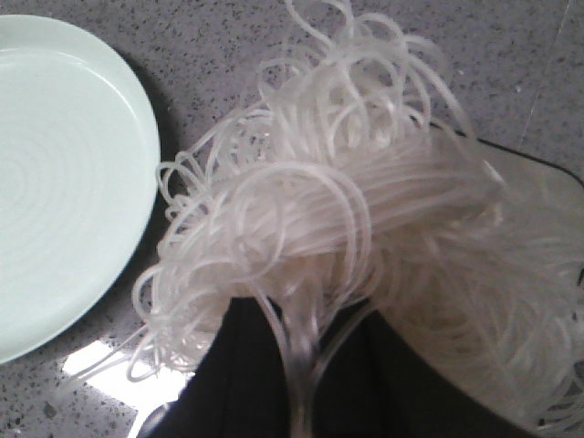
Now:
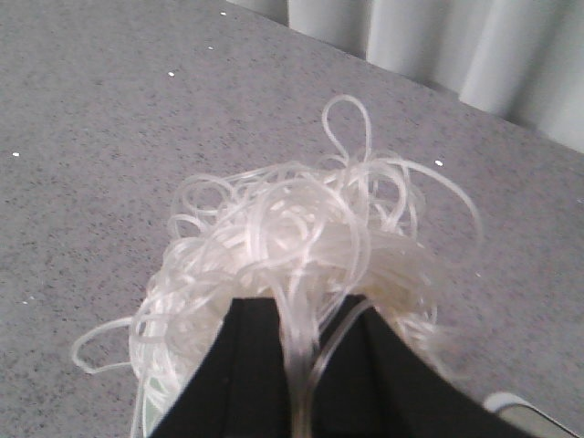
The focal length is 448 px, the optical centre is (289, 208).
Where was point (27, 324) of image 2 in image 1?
out of view
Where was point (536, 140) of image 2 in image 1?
out of view
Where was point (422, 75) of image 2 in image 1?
out of view
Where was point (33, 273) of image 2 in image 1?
out of view
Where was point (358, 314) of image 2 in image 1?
on the gripper
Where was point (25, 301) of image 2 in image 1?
out of view
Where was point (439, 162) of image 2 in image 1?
out of view
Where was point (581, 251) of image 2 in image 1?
out of view
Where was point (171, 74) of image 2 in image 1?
out of view
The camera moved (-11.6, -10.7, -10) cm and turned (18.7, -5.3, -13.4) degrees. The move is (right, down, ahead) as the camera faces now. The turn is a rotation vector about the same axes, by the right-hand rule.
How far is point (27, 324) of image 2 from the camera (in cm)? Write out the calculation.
In image 1: out of view, so can't triangulate
Estimated depth ≈ 39.0 cm
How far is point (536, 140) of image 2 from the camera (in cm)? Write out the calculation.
In image 1: out of view, so can't triangulate
Estimated depth ≈ 49.9 cm
